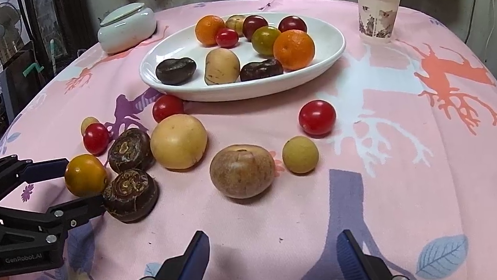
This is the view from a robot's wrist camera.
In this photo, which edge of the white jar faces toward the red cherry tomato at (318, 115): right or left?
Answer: right
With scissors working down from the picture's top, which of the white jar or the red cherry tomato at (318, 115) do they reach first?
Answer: the white jar
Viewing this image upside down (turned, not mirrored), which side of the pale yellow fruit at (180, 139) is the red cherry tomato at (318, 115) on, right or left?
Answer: left
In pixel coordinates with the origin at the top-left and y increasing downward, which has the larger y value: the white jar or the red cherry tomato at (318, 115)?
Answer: the red cherry tomato
